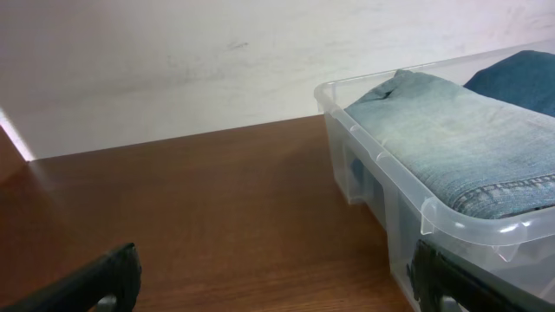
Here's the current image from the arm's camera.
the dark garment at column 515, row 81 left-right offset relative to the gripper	26.9 centimetres to the right.
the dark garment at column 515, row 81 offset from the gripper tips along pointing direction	25.1 centimetres.
